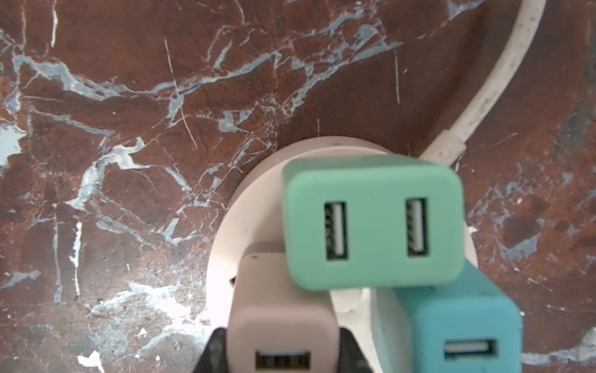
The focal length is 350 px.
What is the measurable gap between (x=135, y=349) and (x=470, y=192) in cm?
16.7

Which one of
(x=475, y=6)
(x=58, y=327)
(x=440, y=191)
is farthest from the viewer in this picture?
(x=58, y=327)

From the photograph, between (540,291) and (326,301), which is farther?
(540,291)

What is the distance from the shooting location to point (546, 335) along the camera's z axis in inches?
7.15

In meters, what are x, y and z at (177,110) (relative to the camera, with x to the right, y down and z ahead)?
(-0.051, -0.030, 0.143)

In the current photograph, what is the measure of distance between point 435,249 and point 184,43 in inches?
4.60

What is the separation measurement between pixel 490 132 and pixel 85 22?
17.7 cm

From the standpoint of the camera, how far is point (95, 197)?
0.149 meters

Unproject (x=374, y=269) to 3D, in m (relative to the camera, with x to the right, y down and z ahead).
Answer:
(0.017, 0.017, 0.083)

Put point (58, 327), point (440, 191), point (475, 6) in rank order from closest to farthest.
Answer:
point (440, 191) < point (475, 6) < point (58, 327)

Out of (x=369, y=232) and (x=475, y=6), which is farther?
(x=475, y=6)

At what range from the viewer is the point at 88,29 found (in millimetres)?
132

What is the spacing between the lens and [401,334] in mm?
98

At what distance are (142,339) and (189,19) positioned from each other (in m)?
0.137

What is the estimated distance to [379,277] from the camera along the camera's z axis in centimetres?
8.3

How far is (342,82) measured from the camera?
145 millimetres

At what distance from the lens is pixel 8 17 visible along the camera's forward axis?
0.129 m

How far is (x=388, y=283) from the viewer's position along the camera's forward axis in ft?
0.276

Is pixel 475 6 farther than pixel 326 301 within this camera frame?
Yes

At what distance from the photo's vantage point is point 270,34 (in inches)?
5.45

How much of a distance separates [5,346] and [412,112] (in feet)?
0.690

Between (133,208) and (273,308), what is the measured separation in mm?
97

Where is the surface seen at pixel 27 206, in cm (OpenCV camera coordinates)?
(-11.9, 0.8, 14.8)
